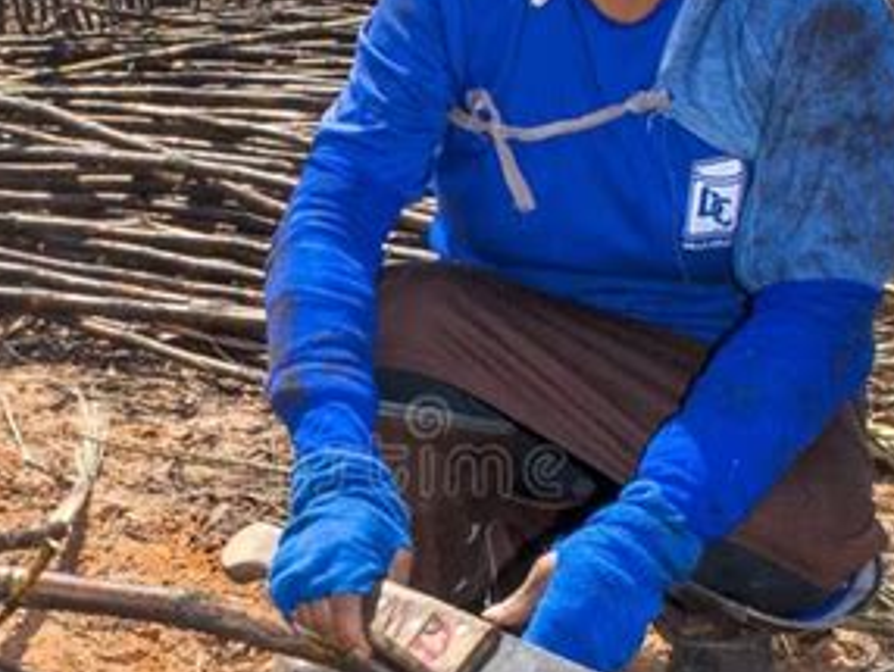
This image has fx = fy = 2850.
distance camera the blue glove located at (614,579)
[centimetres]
189.7 centimetres
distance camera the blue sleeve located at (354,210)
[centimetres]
217.3 centimetres
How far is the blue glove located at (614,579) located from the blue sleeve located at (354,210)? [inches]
16.5 inches
